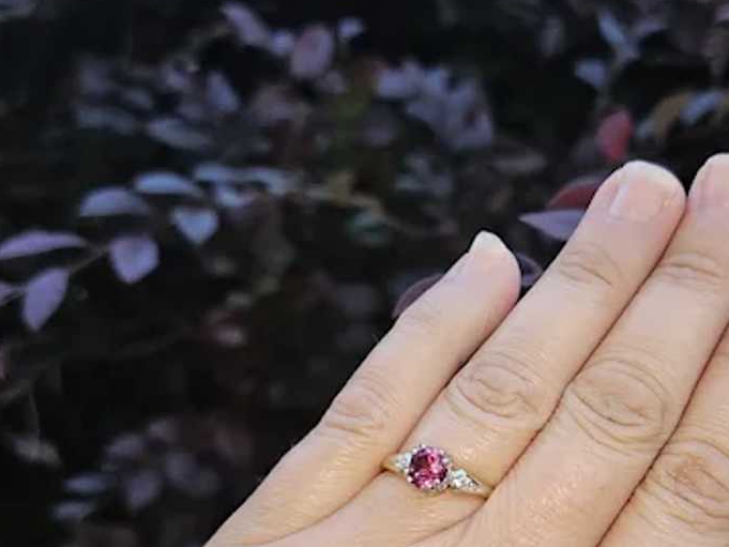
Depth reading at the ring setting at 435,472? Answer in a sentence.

It's about 35.6 cm away.

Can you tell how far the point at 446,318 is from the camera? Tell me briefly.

Estimated at 37.2 cm.

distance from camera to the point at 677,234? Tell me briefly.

Maybe 36.7 cm.

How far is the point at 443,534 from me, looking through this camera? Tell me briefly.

34.9 cm.

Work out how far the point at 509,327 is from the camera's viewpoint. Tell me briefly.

Close to 36.7 cm.

